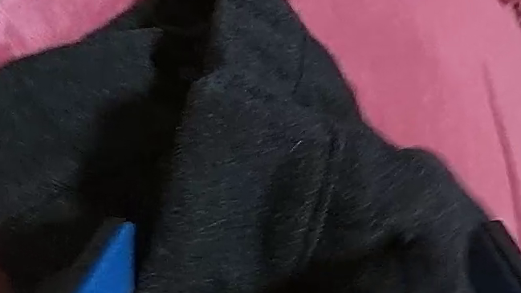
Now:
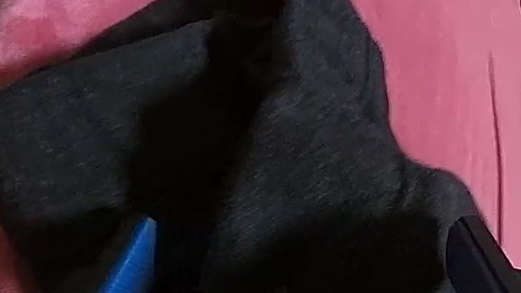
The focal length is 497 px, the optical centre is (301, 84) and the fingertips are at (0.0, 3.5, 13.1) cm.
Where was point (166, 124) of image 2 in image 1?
[123, 129]
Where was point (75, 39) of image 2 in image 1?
[30, 53]
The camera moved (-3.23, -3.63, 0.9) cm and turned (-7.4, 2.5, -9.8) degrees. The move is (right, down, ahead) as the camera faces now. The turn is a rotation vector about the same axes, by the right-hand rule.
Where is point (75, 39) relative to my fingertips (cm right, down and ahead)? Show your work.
Match in image 1: (30, 53)
Lens distortion: large, but it has little effect on this depth
With the camera's turn undone = (30, 53) rotated by (7.4, -2.5, 9.8) degrees = (10, -64)
Disparity in y = -64 - 39 = -103 px
Pixels from centre = -64 - 84 = -148 px
Depth = (focal length · move down - pixels from centre · move ahead) / disparity = (497 · (-3.63) - (-148) · 0.9) / (-103) = (-1804.11 - (-133.2)) / (-103) = -1670.91 / (-103) = 16.2 cm
Right of the camera ≈ -8.0 cm
Down from the camera ≈ -1.6 cm
From the fingertips = (right, down, depth) - fingertips = (-8.0, -1.6, 16.2) - (0.0, 3.5, 13.1) = (-8.0, -5.1, 3.1) cm
Between the fingers? no
